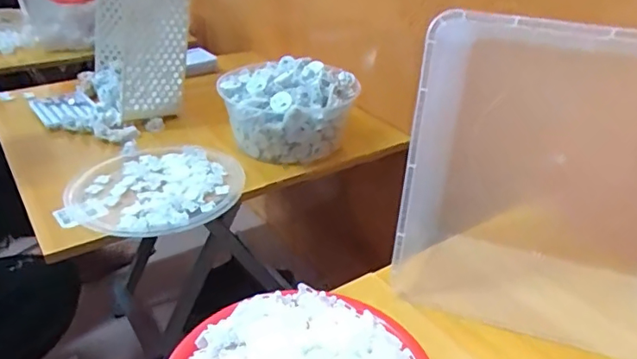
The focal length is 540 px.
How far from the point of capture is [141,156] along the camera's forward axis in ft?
2.661

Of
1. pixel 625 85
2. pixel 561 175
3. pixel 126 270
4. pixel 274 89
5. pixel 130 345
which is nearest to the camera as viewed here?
pixel 625 85

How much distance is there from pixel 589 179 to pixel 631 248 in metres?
0.091

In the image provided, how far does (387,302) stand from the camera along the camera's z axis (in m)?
0.589

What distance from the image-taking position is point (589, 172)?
0.618 metres

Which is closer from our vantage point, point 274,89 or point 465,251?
point 465,251

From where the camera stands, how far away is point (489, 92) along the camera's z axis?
2.039ft

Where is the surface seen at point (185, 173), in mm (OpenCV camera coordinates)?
(-191, -8, 770)

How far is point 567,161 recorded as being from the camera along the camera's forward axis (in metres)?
0.620

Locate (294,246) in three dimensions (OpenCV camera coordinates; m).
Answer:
(-0.082, 0.230, 1.848)

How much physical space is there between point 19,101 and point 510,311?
867mm

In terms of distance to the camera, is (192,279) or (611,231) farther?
(192,279)

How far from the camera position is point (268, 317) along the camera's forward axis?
51.5 cm

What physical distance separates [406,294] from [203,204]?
29.3 cm

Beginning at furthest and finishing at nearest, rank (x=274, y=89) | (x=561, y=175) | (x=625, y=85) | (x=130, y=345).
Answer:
(x=130, y=345) > (x=274, y=89) > (x=561, y=175) > (x=625, y=85)

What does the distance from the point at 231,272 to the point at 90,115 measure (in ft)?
1.594

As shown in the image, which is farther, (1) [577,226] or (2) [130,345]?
(2) [130,345]

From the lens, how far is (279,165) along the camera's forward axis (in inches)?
33.01

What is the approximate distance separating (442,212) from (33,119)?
0.673 m

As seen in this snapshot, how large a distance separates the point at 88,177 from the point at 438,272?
20.25 inches

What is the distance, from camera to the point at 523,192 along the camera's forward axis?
0.653 m

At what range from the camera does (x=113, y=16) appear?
41.61 inches

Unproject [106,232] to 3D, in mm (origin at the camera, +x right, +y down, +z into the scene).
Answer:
(-260, 65, 658)
